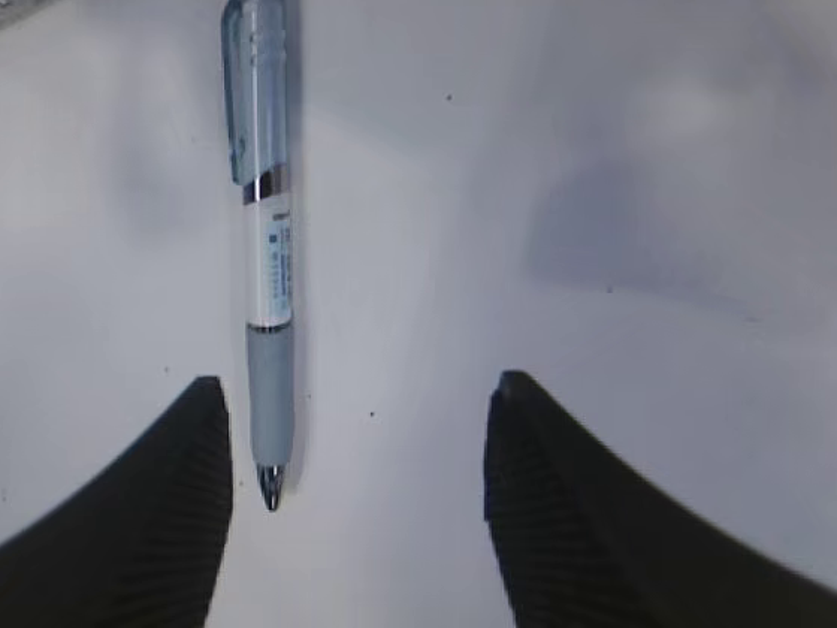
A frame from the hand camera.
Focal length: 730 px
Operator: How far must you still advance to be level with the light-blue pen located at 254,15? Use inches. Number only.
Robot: 3.0
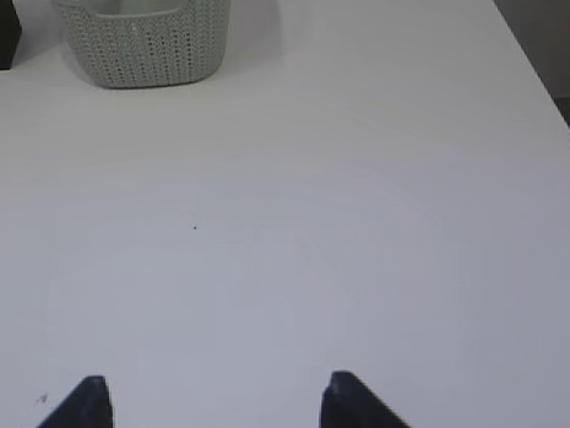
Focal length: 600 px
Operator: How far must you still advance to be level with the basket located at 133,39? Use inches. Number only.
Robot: 16.8
